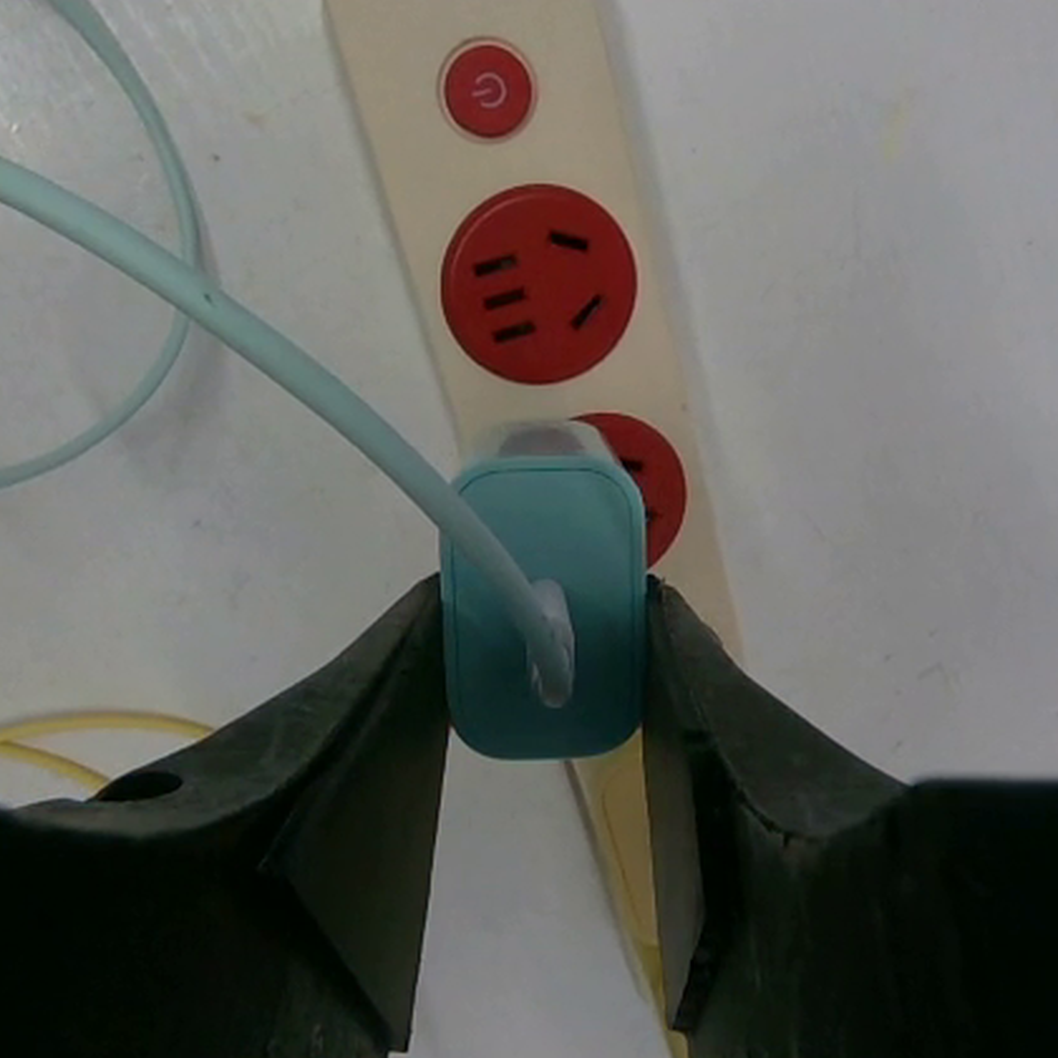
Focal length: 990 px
From this photo, how wide is the red switch? I need it in mm.
16 millimetres
Need depth of the teal plug from the camera. I need it in mm.
126 millimetres
Say how far the cream power strip at (x=512, y=159) is from the teal plug at (x=555, y=605). I need it in mm.
90 millimetres
